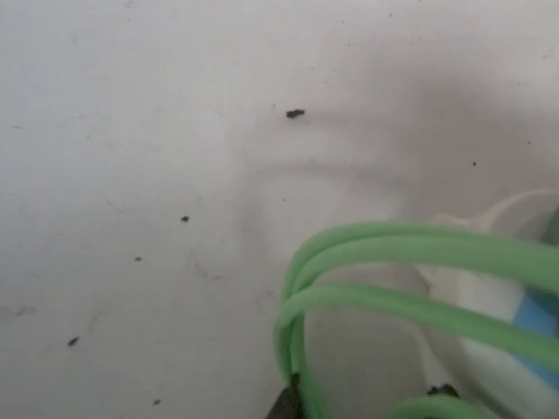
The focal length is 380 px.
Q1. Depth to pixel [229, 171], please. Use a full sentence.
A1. Looking through the camera, pixel [229, 171] is about 12.2 cm away.

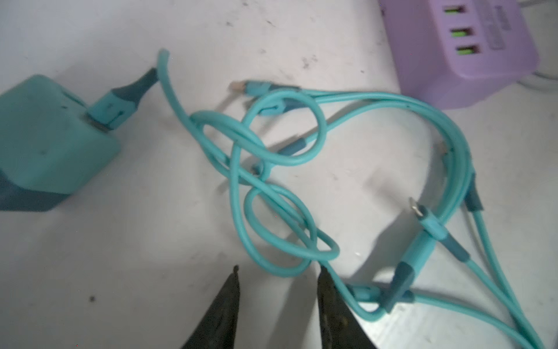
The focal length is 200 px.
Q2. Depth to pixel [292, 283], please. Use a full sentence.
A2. Looking through the camera, pixel [292, 283] is about 9.9 cm away.

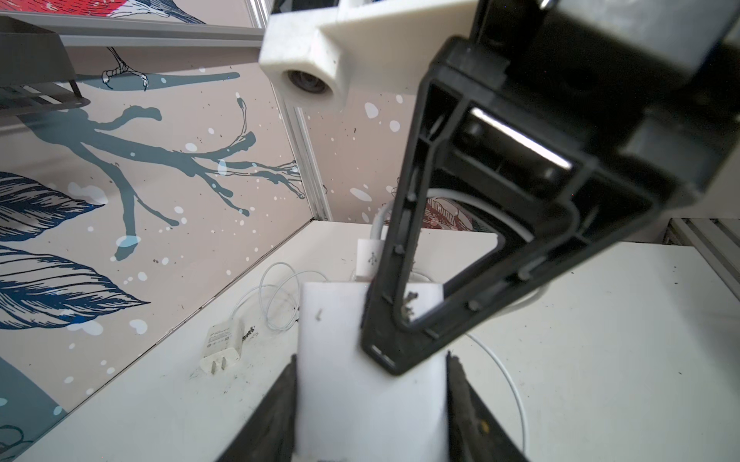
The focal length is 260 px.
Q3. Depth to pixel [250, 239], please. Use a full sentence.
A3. Looking through the camera, pixel [250, 239] is about 60.5 cm away.

